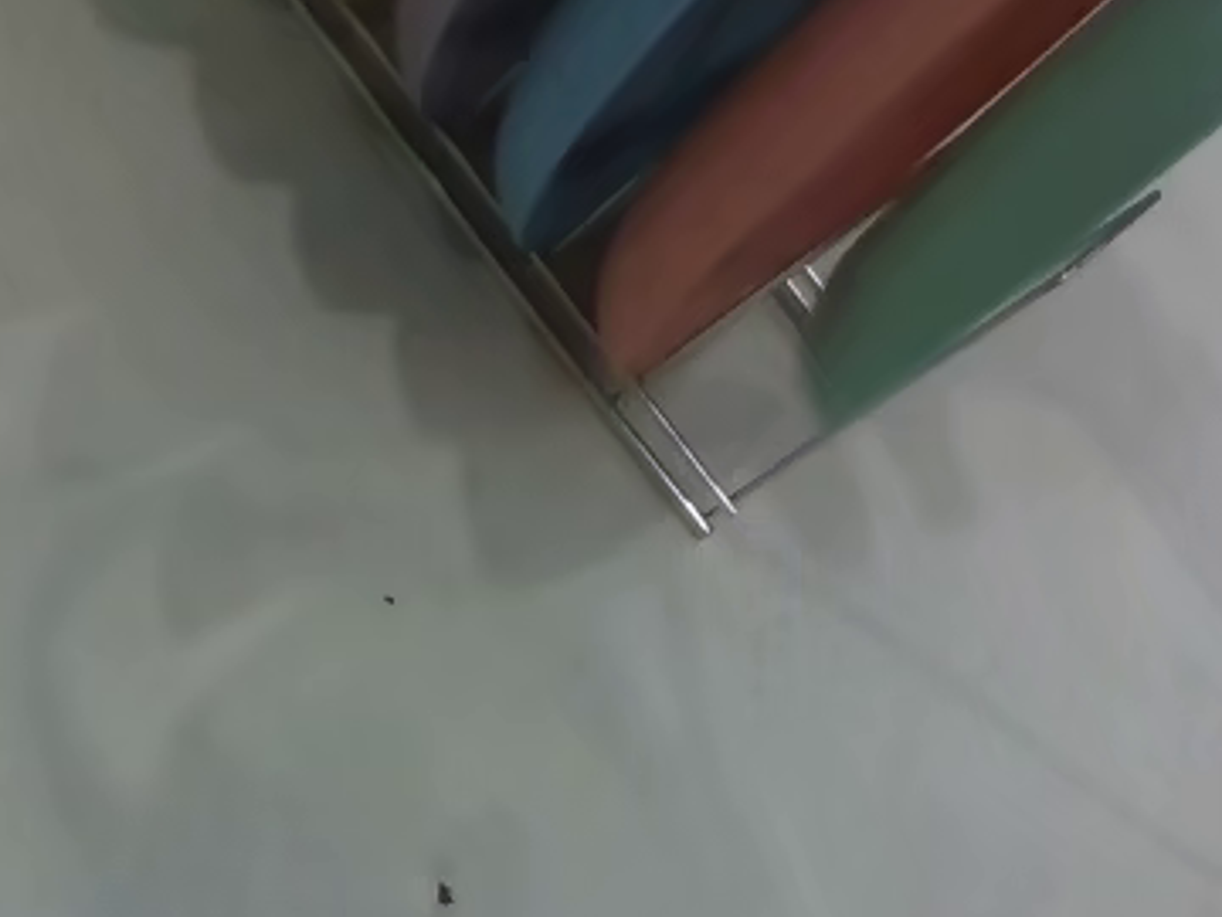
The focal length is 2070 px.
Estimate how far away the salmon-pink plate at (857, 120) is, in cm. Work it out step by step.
True size ≈ 3.3 cm
Opposite edges: (809, 14), (929, 148)
Size in pixels = √((929 − 809)² + (148 − 14)²) = 180 px
Distance = focal length × true size ÷ size in pixels = 2070 × 3.3 ÷ 180 = 38.0 cm
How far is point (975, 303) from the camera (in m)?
0.365
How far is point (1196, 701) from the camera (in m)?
0.612
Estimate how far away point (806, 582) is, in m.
0.537
